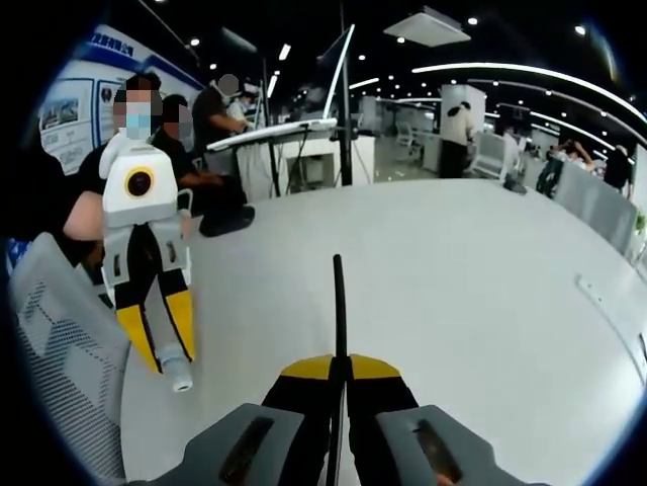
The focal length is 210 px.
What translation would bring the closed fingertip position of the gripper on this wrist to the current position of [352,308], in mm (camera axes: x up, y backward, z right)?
(13, -58, 13)

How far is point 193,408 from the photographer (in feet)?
0.33

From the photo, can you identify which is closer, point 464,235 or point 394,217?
point 464,235

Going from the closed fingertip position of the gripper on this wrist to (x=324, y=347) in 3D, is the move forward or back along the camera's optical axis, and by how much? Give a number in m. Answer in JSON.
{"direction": "forward", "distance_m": 0.027}

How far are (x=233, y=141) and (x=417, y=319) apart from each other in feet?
1.36

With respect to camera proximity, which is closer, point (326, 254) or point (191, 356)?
point (191, 356)

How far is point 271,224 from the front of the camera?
1.069 ft

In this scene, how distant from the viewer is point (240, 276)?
0.22 metres

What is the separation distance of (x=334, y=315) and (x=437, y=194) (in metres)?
0.37

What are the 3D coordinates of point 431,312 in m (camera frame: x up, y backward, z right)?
(-0.053, -0.173, 0.088)

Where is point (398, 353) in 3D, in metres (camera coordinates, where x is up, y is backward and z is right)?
(-0.076, -0.143, 0.050)

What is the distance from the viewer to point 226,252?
264mm

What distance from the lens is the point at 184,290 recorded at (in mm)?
127

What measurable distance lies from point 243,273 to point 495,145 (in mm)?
2825

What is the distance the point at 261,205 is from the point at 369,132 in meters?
5.18

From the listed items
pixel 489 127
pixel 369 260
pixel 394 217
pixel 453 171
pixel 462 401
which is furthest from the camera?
pixel 489 127

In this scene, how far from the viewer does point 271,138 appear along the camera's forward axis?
1.225 feet

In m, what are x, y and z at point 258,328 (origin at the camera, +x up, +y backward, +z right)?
(-0.065, -0.168, -0.063)

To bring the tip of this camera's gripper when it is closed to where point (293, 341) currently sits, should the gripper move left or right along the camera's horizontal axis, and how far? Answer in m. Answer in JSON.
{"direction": "left", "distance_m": 0.035}

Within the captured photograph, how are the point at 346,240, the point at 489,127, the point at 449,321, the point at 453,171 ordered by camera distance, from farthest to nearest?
the point at 489,127 → the point at 453,171 → the point at 346,240 → the point at 449,321

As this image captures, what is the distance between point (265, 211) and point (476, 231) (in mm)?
363

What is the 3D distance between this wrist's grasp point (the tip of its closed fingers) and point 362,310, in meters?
0.06

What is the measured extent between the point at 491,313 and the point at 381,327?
11.4 centimetres

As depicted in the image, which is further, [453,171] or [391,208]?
[453,171]

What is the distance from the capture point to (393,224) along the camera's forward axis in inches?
12.09

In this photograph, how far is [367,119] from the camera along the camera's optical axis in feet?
14.56

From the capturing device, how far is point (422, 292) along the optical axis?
19.4 centimetres
